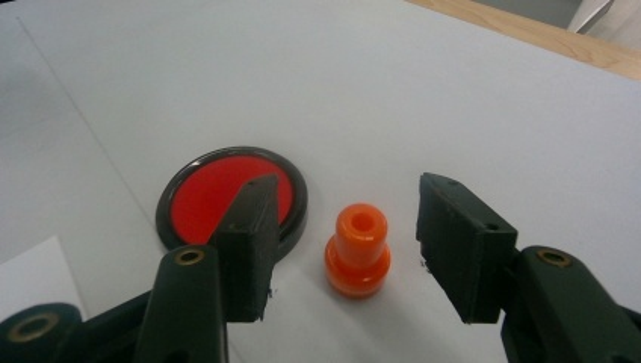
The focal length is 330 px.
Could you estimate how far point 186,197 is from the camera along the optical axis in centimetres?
15.3

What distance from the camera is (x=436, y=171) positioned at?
6.97 inches

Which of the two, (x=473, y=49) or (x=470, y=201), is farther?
(x=473, y=49)

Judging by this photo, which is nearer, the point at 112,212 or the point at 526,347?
the point at 526,347

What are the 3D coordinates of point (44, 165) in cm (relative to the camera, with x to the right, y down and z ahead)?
(-15.7, -0.9, 18.6)

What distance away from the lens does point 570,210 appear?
0.517 feet

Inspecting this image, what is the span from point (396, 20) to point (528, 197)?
0.209 metres

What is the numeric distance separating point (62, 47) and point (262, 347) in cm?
30.4

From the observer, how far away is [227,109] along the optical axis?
217mm

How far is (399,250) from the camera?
146 mm

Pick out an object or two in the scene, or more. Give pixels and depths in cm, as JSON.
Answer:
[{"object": "small orange stamp", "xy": [359, 251], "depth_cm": 11.3}]

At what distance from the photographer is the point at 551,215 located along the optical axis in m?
0.156

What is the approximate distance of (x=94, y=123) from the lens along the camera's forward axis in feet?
0.690

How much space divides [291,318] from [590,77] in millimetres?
263

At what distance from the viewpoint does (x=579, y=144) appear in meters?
0.188

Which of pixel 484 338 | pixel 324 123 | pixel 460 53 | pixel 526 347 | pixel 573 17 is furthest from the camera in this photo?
pixel 573 17

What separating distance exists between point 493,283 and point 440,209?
0.022 m

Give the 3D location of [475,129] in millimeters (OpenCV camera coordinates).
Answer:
(95, -31, 199)
